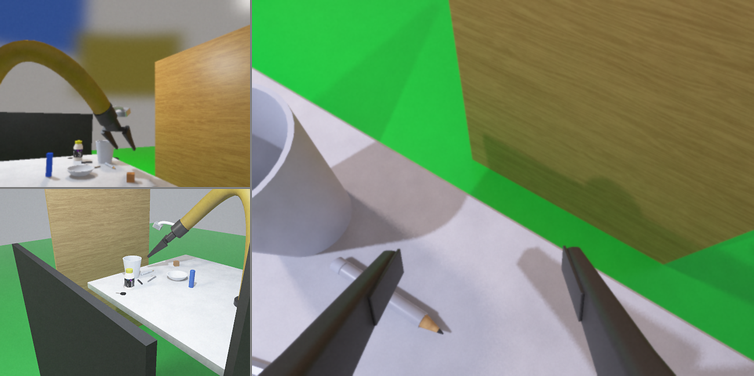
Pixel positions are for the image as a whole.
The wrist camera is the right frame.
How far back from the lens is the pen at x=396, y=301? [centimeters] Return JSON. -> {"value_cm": 18.7}
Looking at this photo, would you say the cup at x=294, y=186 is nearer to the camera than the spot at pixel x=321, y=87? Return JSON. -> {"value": true}
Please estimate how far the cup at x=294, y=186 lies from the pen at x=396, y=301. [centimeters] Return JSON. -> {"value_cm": 9.2}
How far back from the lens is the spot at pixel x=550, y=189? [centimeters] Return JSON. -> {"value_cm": 91.1}
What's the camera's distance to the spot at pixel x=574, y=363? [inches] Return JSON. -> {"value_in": 7.2}
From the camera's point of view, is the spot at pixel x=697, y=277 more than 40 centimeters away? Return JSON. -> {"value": true}
